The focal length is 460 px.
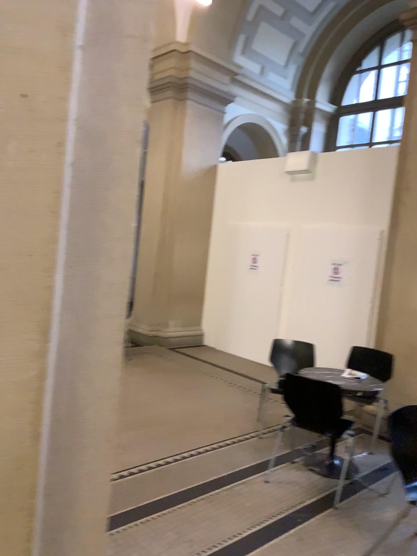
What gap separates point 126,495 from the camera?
9.60 feet

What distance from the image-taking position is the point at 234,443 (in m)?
3.92

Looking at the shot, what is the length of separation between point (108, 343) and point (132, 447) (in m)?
2.62

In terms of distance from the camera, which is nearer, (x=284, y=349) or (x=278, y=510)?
(x=278, y=510)

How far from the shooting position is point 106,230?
1265 millimetres

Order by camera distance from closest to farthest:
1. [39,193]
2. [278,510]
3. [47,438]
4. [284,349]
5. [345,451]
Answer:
[39,193] → [47,438] → [278,510] → [345,451] → [284,349]

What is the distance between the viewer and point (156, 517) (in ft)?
9.03

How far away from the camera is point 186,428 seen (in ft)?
13.5

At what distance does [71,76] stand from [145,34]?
23cm

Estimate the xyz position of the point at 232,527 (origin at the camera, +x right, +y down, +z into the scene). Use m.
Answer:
(0.13, 1.46, 2.69)

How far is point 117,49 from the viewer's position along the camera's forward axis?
1221mm

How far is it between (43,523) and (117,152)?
104 centimetres

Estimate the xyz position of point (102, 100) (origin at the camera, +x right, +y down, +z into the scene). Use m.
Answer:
(-0.28, -0.47, 1.22)

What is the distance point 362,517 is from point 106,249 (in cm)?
264

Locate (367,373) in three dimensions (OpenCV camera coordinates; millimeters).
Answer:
(1361, 839, 4000)

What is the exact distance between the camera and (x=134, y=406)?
4.50 metres

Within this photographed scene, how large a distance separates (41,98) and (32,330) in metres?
0.52

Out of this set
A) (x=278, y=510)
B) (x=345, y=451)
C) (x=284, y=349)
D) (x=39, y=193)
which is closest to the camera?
(x=39, y=193)

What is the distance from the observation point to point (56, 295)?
123 centimetres

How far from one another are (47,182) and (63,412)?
2.06ft

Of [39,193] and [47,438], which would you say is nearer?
[39,193]

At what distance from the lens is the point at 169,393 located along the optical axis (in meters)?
4.97

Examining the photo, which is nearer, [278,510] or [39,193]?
[39,193]
